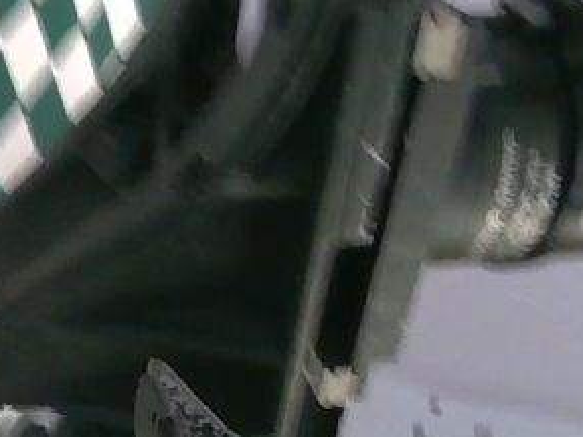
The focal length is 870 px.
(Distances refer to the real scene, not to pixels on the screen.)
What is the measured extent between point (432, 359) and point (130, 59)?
643 millimetres

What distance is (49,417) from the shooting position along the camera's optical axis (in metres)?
0.454

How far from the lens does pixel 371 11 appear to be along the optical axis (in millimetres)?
150

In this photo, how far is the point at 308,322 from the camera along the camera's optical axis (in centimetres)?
17.8

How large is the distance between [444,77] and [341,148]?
0.071ft

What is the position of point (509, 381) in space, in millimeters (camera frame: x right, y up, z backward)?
(178, -140, -800)

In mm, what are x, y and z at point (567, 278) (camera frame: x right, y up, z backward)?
(207, -48, -749)

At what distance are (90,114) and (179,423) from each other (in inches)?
4.45

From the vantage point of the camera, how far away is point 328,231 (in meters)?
0.169

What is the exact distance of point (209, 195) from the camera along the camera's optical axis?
168 millimetres

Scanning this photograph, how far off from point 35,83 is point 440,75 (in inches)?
11.78

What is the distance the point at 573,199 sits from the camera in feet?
0.658

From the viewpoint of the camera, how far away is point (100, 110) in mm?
203

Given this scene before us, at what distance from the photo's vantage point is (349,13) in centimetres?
15.1

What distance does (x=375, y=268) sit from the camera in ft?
0.594

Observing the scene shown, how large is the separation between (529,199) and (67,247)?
0.314 ft

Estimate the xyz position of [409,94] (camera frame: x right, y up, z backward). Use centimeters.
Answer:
(2.0, 2.2, -16.6)

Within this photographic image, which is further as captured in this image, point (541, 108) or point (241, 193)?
point (541, 108)

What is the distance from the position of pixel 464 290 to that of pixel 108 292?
623 mm
